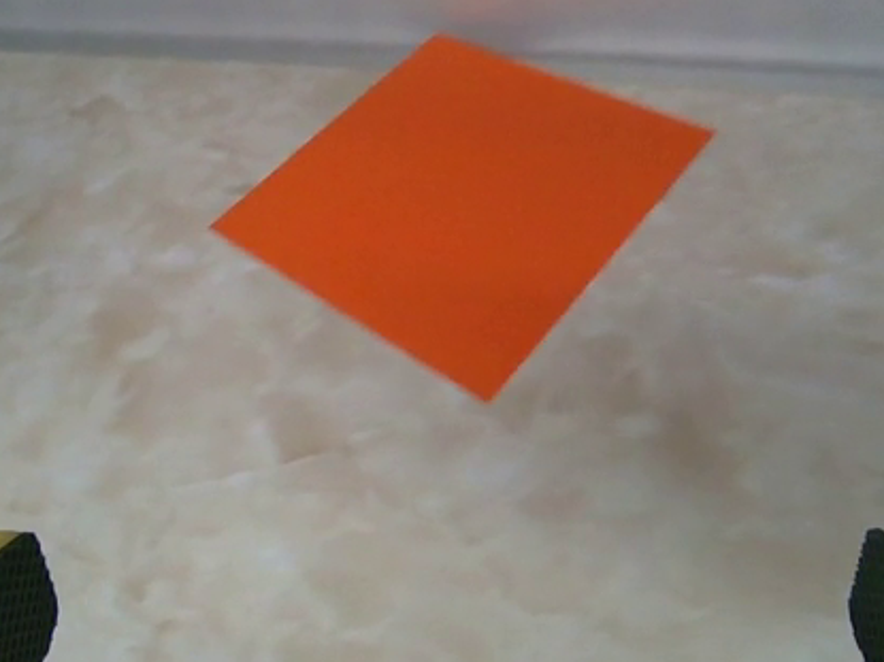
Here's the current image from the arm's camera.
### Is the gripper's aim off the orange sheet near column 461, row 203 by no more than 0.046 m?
Nope

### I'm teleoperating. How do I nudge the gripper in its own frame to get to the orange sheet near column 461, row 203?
Right by 0.007 m, down by 0.094 m and forward by 0.340 m

